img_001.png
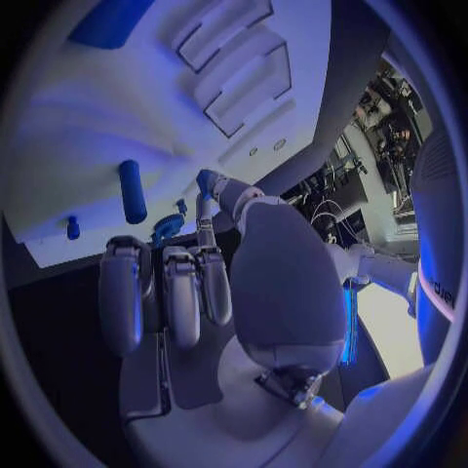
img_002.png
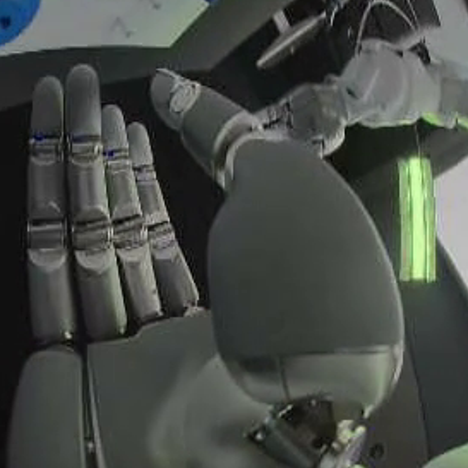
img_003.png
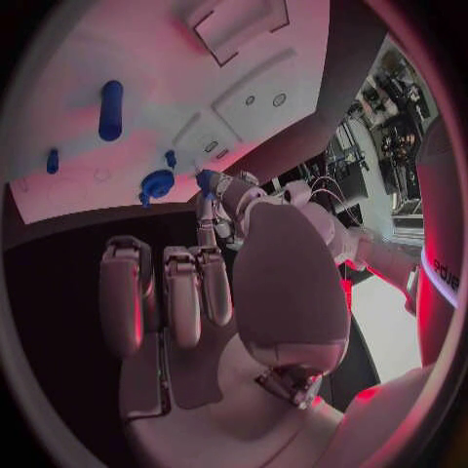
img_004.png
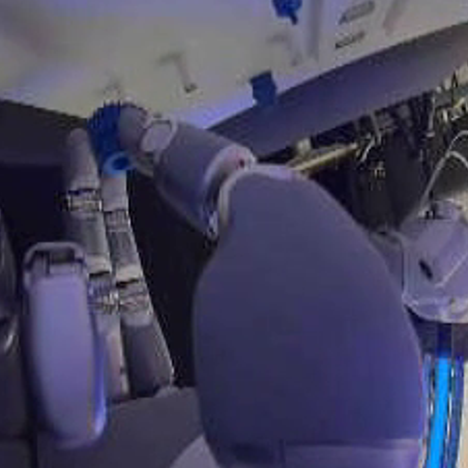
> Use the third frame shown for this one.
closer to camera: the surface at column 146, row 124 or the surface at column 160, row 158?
The surface at column 146, row 124 sits closer.
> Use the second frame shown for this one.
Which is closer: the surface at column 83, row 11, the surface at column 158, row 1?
I'd say the surface at column 83, row 11.
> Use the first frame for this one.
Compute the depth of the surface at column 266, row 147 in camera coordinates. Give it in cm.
Around 17.3 cm.
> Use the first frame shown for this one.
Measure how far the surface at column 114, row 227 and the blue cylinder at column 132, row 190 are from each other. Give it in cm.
12.3 cm or so.
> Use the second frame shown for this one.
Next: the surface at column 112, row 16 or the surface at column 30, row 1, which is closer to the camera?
The surface at column 30, row 1 sits closer.
